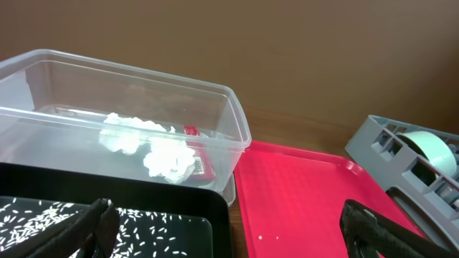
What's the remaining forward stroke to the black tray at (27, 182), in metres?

0.126 m.

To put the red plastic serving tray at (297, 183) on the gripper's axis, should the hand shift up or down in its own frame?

Down.

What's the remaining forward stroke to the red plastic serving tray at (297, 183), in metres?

0.259 m.

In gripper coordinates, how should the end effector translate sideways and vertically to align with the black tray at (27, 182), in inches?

Left by 8.6 in, down by 3.5 in.

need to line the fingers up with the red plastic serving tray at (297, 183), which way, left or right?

Right.

